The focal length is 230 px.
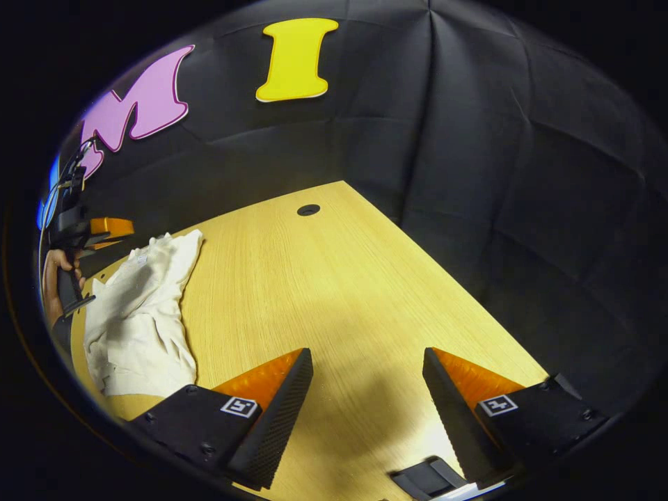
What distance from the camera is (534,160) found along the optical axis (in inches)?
12.55

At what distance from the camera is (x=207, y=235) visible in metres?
0.499

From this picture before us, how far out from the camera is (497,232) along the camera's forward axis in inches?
19.27

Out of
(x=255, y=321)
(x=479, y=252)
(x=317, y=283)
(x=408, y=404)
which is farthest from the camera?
(x=479, y=252)

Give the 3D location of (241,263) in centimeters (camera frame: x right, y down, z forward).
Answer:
(-17.1, 2.6, 38.8)

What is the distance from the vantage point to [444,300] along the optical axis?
253 mm

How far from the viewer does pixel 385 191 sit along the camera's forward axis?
0.639 metres

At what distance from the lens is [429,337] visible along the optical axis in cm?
21.7

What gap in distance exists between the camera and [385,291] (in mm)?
285

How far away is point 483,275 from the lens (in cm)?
59.0

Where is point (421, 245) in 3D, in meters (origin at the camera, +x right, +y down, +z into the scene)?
(0.276, -0.020, 0.668)

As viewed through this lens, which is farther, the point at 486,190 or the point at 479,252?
the point at 479,252

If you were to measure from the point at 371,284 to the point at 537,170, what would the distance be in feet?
1.617

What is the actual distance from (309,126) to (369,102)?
175 mm

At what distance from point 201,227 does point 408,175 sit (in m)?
0.612

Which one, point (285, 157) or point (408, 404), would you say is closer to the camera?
point (408, 404)

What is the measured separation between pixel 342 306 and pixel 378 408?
15.2 centimetres

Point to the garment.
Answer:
(138,313)
